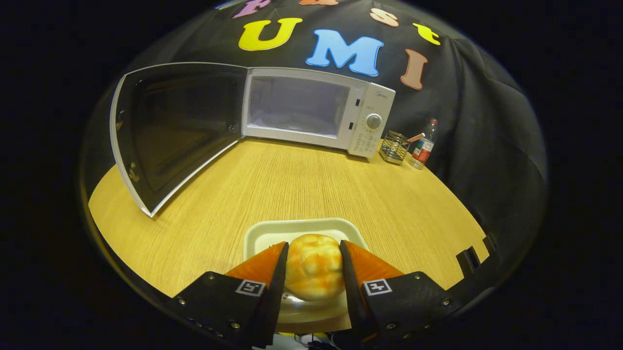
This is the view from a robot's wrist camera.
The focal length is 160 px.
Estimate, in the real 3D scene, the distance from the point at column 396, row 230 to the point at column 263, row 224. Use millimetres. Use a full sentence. The distance from the point at column 396, row 230 to the point at column 263, row 224 is 210 millimetres.
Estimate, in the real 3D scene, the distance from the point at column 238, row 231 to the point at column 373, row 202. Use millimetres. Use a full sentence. The distance from the point at column 238, row 231 to the point at column 373, row 202 is 239 millimetres.
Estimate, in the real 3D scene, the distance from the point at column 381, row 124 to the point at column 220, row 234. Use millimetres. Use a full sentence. The distance from the point at column 381, row 124 to the point at column 220, row 234 is 434 millimetres.
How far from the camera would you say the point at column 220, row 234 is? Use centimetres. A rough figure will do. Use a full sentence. Relative to the camera, the point at column 220, row 234 sits at a depth of 17 centimetres.
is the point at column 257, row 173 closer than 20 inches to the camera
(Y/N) Y
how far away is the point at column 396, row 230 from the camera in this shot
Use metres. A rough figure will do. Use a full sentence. The point at column 396, row 230 is at a depth of 0.23 metres.
